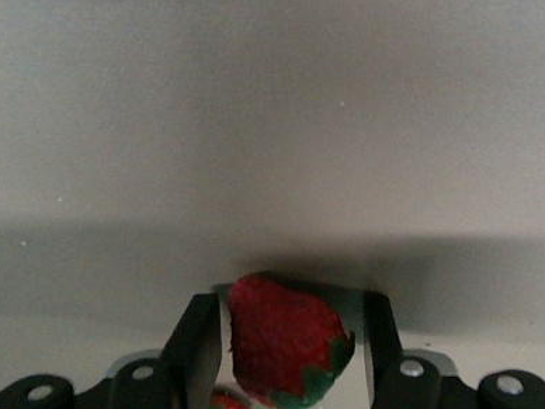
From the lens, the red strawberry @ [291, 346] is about 135mm away.
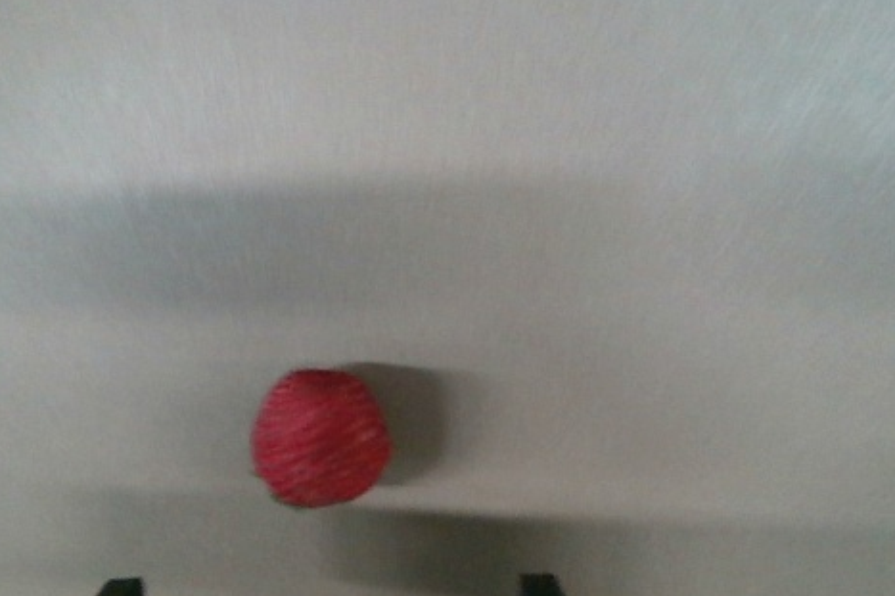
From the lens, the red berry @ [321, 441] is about 158mm away.
